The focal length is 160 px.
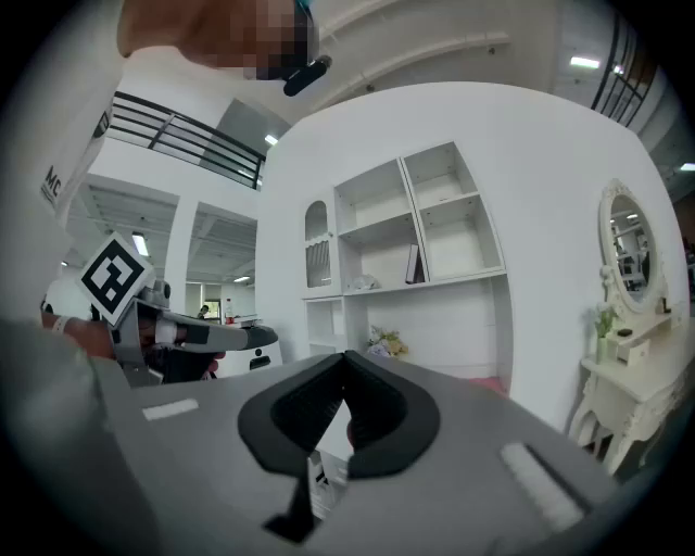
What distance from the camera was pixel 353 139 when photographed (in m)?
1.14

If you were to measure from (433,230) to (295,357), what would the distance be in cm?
140.0

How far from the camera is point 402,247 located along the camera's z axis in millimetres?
892

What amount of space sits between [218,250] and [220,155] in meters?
1.86

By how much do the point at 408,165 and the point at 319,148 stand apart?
3.559ft

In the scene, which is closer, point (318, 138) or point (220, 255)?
point (318, 138)

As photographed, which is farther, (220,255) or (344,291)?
(220,255)

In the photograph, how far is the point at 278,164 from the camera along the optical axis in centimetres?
177.1

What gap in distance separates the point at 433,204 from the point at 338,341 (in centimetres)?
84.0

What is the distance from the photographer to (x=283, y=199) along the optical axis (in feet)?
5.17

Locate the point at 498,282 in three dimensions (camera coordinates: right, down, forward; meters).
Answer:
(0.637, 0.040, 0.536)

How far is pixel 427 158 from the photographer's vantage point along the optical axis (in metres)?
0.66

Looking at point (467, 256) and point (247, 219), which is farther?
point (247, 219)

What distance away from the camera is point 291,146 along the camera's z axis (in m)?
1.67

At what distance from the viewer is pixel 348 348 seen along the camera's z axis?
75.6 cm

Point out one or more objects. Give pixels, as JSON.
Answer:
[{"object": "oval mirror", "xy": [631, 252]}]

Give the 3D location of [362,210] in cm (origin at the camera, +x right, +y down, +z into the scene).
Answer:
(10.8, -41.9, 104.5)

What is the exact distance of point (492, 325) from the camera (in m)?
0.61
